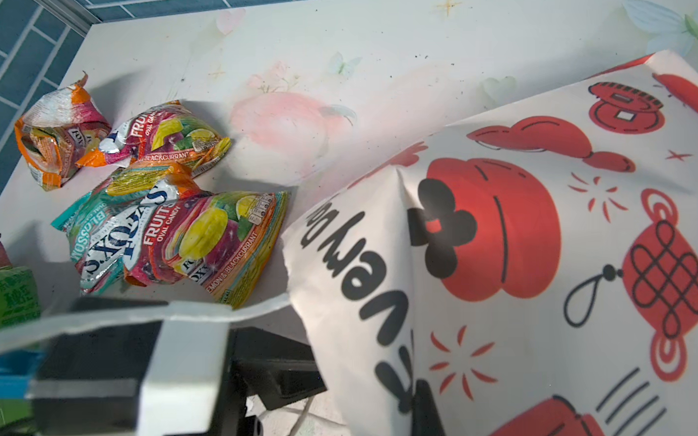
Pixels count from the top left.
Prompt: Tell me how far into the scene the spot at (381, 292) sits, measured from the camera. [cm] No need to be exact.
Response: 9cm.

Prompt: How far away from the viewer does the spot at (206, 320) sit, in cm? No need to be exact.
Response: 10cm.

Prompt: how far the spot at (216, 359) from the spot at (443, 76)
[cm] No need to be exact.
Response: 35cm.

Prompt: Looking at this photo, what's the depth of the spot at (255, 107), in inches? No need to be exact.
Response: 18in.

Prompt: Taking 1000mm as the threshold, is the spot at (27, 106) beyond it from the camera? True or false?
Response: False.

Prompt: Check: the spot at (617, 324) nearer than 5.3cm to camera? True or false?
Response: False.

